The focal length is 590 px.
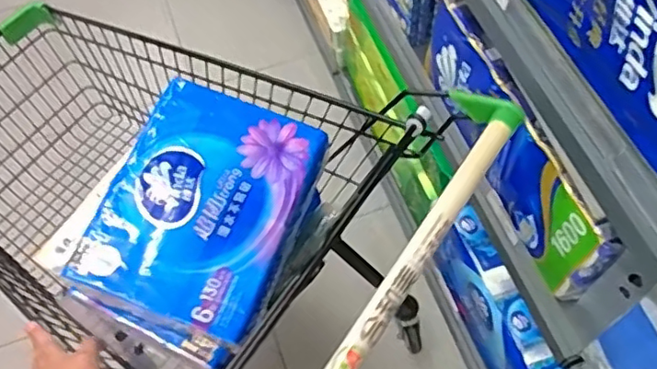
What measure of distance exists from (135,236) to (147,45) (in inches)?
16.75

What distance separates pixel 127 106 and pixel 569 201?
0.847m

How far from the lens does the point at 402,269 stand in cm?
57.4

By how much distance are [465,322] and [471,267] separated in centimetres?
16.4

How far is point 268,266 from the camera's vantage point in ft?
2.162

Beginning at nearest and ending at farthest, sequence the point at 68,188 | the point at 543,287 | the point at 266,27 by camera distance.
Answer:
the point at 543,287 → the point at 68,188 → the point at 266,27

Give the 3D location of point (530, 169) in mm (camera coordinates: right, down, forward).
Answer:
(307, -22, 891)

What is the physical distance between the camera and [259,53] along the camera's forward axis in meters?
2.413

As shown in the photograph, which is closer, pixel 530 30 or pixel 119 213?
pixel 119 213

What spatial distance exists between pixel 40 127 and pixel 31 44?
0.561 feet

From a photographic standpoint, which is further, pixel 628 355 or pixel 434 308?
pixel 434 308

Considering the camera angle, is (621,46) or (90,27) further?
(90,27)

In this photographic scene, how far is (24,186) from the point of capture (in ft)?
3.868

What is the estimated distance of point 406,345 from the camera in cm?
139.7

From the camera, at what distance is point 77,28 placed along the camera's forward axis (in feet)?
3.424

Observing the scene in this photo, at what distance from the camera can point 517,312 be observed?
3.668ft

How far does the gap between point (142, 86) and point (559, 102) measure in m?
0.743

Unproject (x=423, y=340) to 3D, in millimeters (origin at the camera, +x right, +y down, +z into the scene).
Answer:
(223, 364, 1387)

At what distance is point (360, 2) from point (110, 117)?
0.613m

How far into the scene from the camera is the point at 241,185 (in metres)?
0.691

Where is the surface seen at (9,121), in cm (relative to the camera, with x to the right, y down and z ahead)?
(-58.5, -11.7, 111.1)

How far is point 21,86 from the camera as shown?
1093mm

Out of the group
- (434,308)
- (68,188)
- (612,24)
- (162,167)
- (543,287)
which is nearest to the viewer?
(612,24)
